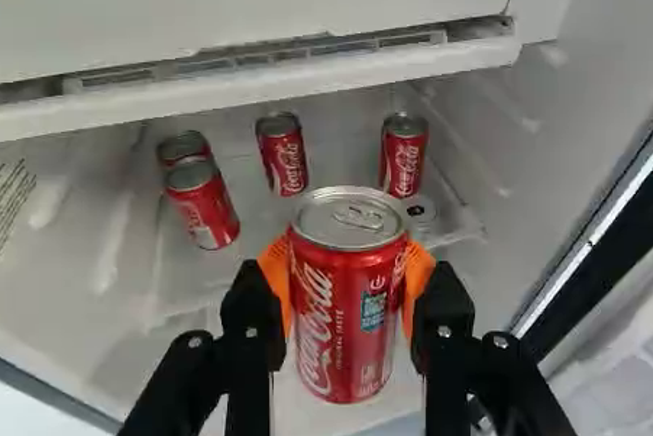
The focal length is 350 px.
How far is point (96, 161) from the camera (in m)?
0.320
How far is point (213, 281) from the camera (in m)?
0.404
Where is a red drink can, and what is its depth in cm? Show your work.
Pixel: (187, 145)
Opposite edges: (156, 153), (207, 143)
Span in pixels = sqrt((207 - 156)^2 + (153 - 143)^2) = 52 px
True span ≈ 5.7 cm
Depth = focal length * true span / span in pixels = 350 * 5.7 / 52 = 38.4 cm
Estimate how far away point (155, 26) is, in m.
0.181
